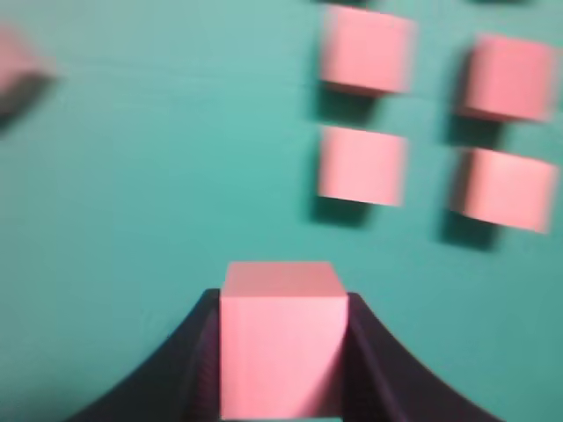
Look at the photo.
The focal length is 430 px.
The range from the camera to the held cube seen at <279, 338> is 10.1 centimetres.
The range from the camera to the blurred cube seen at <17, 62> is 19.0 centimetres.
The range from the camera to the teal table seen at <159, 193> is 22.3 centimetres.
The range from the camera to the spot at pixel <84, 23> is 21.1 centimetres.
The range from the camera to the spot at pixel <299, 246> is 22.5 centimetres.
